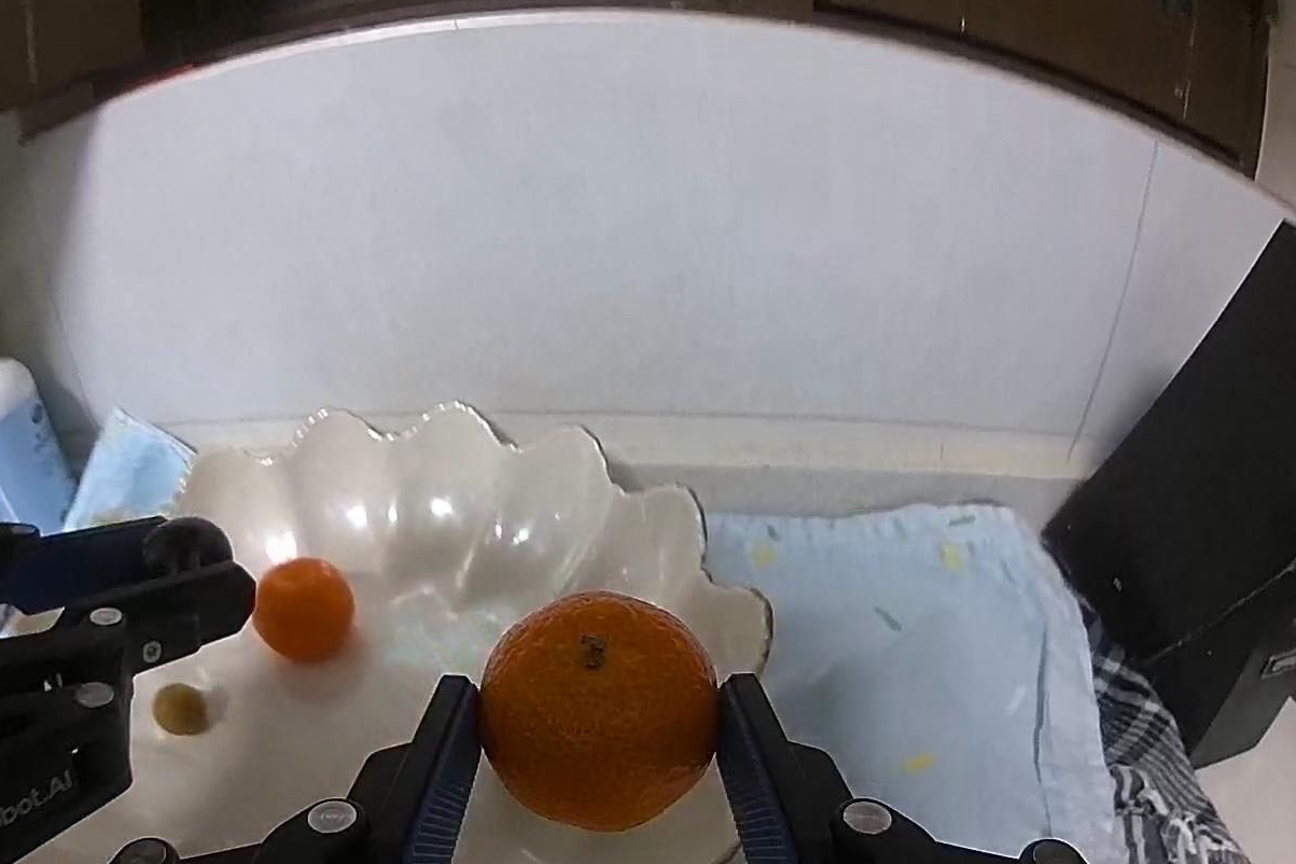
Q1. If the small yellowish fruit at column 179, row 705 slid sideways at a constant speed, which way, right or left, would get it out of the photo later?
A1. right

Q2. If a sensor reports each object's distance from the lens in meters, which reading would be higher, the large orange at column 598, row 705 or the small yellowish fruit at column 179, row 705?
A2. the small yellowish fruit

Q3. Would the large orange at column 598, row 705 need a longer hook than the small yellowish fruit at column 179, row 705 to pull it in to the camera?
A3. no

